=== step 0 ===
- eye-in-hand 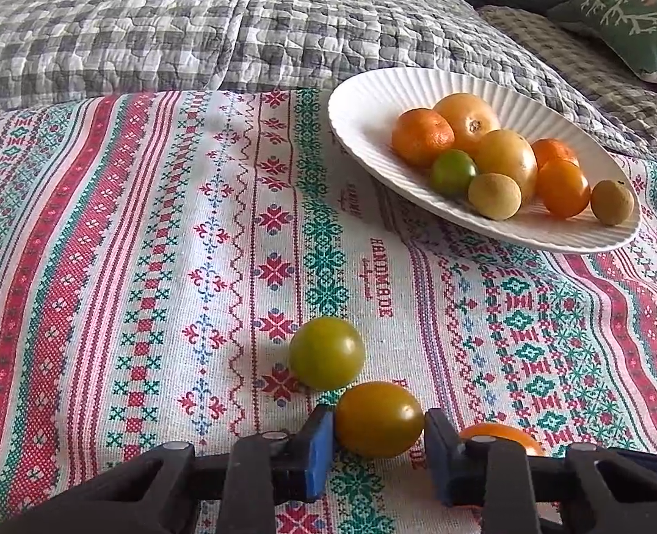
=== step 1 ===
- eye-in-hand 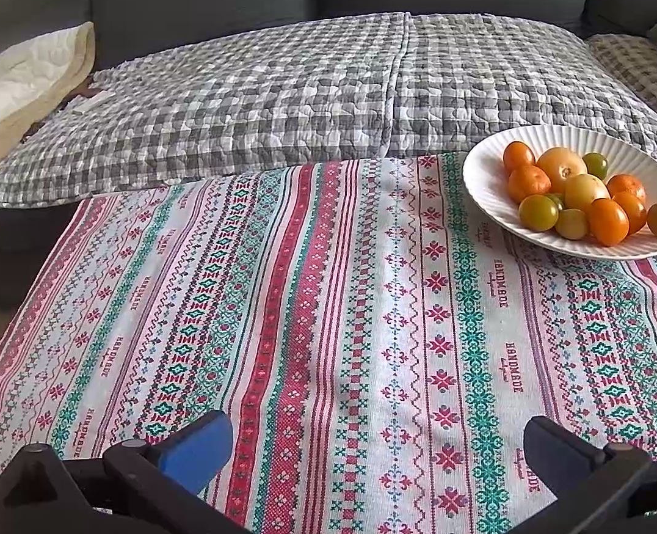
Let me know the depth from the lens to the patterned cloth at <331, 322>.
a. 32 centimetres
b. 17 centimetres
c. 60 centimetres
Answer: a
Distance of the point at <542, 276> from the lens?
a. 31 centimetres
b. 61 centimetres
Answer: a
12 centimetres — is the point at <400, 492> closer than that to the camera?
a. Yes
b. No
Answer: b
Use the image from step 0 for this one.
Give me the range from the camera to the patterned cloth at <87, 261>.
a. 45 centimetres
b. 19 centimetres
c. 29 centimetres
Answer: b
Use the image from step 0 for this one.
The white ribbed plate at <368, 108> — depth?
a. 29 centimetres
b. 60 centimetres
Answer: a
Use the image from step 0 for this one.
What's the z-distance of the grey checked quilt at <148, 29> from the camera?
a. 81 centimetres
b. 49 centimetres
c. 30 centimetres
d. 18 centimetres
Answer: c
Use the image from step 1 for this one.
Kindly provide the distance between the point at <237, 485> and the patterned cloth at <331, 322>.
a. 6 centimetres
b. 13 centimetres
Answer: b
